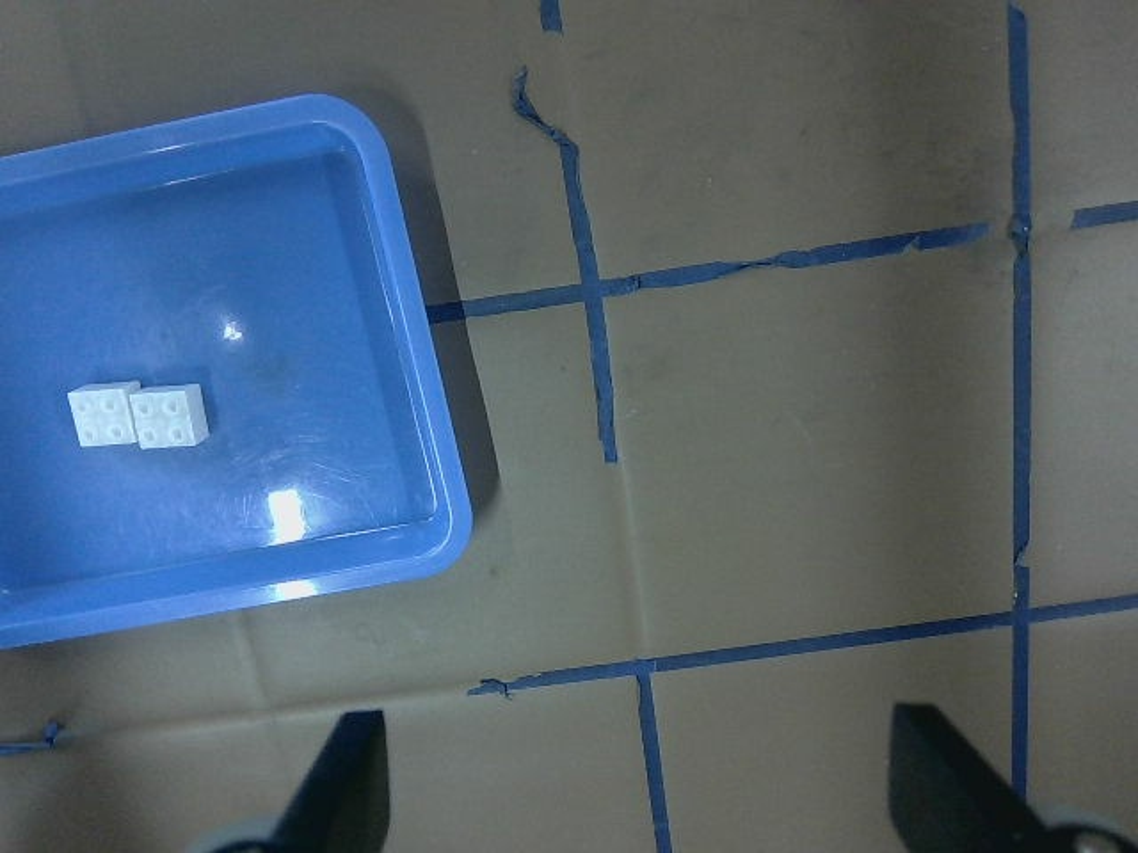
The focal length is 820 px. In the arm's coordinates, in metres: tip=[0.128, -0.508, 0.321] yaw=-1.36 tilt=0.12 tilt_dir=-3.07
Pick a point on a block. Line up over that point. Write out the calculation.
Block: pixel (100, 407)
Spot straight below the gripper: (603, 410)
Error right in the image ≈ -0.281 m
Error up in the image ≈ 0.011 m
Image right, in the arm's axes = (cos(yaw), sin(yaw)) = (cos(-1.36), sin(-1.36)) = (0.209, -0.978)
Image up, in the arm's axes = (-sin(yaw), cos(yaw)) = (0.978, 0.209)
Move = error right × image right + error up × image up = -0.281 × (0.209, -0.978) + 0.011 × (0.978, 0.209) = (-0.048, 0.277) m
New position = tip + move = (0.128, -0.508) + (-0.048, 0.277) = (0.080, -0.231) m
Length of the move = √((-0.048)² + 0.277²) = 0.281 m
Lined up to begin with (within 0.02 m)? 0.281 ≥ 0.02, so no
